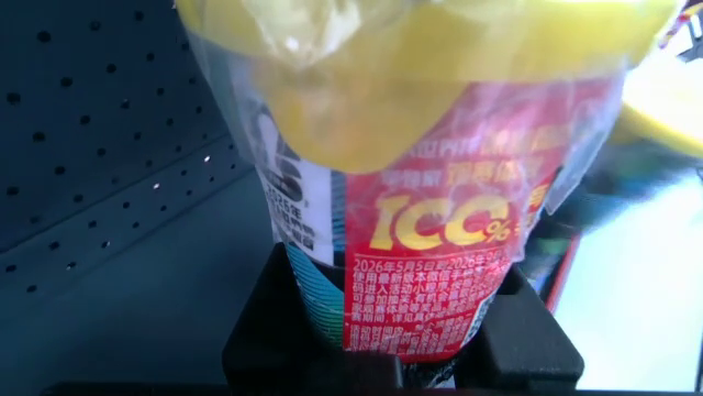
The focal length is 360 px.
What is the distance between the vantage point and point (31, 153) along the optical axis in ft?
0.683

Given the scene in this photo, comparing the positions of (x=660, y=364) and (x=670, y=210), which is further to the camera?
(x=670, y=210)

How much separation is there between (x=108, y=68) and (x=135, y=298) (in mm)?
161

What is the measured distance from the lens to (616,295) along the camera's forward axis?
230 millimetres

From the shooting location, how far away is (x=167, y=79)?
0.251 m

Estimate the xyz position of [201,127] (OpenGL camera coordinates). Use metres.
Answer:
(-0.123, 0.061, -0.294)

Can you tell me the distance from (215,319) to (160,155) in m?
0.132

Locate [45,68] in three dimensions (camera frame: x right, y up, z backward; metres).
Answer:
(-0.168, 0.073, -0.195)

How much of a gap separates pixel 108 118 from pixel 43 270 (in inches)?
4.52

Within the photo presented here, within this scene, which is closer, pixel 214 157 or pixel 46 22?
pixel 46 22

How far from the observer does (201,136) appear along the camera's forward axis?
299 mm

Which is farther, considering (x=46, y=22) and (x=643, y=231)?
(x=643, y=231)

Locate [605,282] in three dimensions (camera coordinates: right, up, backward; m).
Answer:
(0.167, -0.053, -0.237)

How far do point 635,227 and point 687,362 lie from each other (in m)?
0.112

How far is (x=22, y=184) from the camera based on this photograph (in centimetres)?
21.2

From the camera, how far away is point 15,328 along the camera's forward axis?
9.38 inches

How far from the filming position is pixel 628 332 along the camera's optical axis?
212mm

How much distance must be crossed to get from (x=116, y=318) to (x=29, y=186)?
104mm

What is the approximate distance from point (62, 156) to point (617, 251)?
14.96 inches

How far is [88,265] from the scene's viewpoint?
10.63 inches

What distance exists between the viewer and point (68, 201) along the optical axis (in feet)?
0.782
